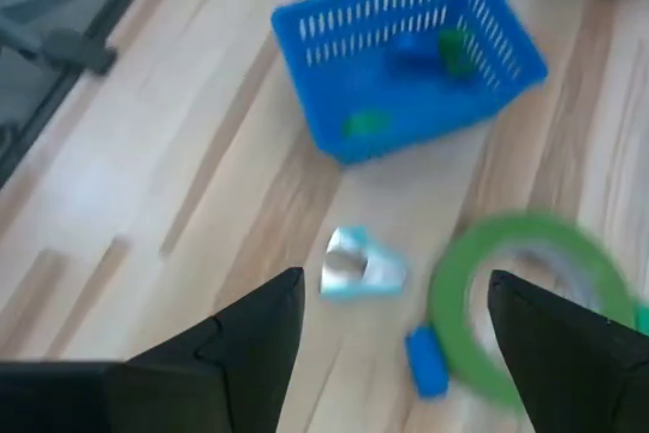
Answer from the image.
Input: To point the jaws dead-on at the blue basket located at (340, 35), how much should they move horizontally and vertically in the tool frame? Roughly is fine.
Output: 28 mm left; 82 mm up.
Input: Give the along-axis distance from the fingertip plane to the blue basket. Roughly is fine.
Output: 223 mm.
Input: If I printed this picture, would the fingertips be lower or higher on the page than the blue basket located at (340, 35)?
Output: Lower.
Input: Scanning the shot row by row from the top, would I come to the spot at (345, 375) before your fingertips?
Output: No.
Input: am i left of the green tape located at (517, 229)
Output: Yes.
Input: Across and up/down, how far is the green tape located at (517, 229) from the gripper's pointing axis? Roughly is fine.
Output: 87 mm right; 37 mm down.
